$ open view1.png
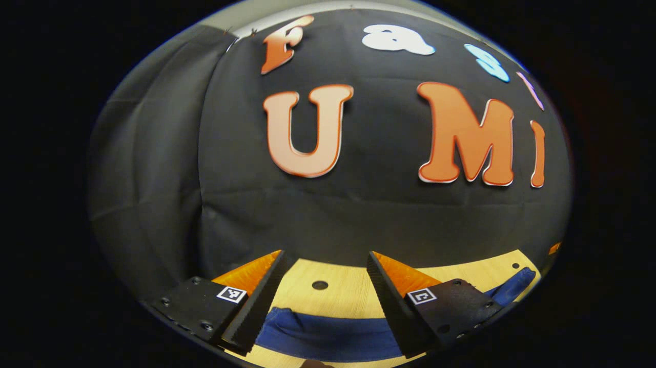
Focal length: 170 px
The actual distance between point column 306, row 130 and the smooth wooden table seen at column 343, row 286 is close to sixty centimetres.
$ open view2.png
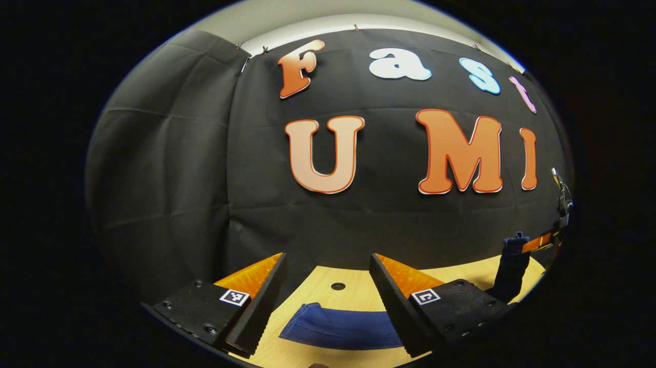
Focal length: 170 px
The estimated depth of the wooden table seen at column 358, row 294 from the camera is forty-nine centimetres.
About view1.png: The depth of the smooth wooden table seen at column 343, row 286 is forty-eight centimetres.
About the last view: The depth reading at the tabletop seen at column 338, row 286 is fifty-five centimetres.
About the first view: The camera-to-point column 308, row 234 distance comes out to fifty-seven centimetres.
